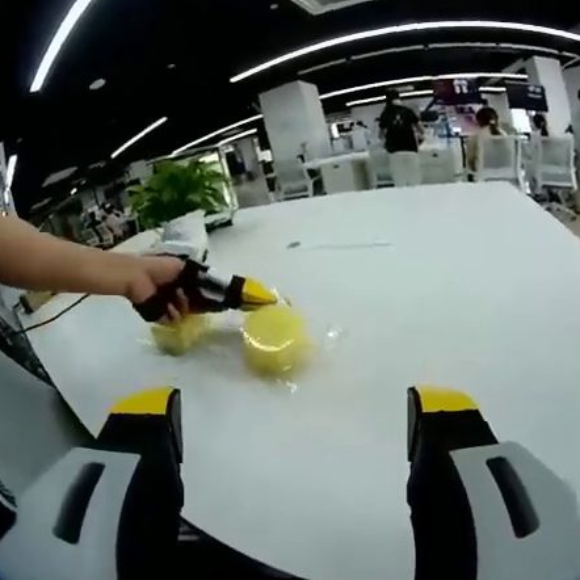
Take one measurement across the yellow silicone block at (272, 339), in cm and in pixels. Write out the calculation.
True span: about 7.6 cm
Opposite edges: (244, 339), (309, 339)
Span in pixels = 309 - 244 = 65 px
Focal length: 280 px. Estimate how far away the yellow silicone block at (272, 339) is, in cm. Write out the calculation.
Distance from the camera = focal length * true span / span in pixels = 280 * 7.6 / 65 = 32.7 cm
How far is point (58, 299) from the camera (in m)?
0.904
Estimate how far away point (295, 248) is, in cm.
67.4
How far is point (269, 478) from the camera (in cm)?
18.7
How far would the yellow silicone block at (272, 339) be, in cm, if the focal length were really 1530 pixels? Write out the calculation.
Distance from the camera = focal length * true span / span in pixels = 1530 * 7.6 / 65 = 178.9 cm
